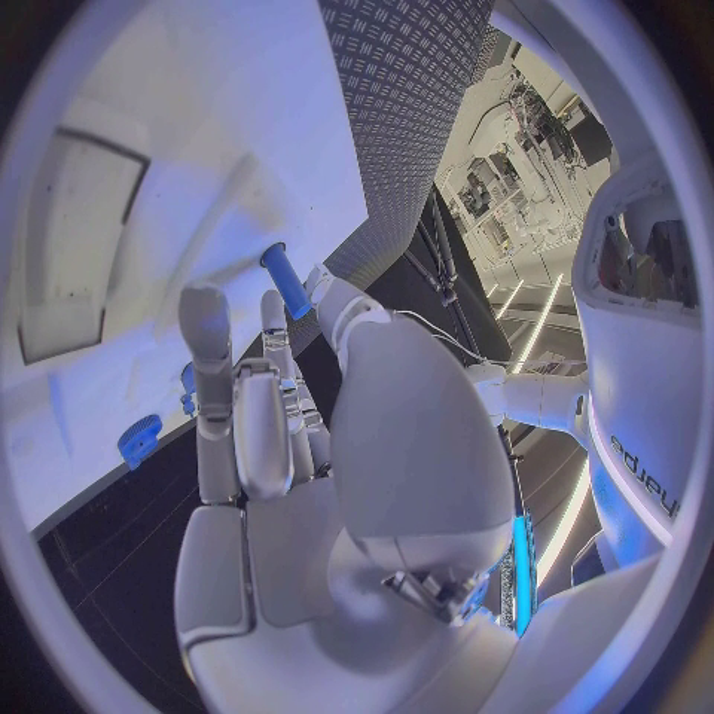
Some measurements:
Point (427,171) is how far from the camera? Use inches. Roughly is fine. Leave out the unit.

8

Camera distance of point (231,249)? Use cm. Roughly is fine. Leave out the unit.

10

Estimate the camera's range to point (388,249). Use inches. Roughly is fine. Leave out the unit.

16

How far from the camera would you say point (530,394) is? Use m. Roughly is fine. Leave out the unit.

0.32

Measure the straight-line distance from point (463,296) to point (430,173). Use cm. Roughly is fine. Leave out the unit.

120

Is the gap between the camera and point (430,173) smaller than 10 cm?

no

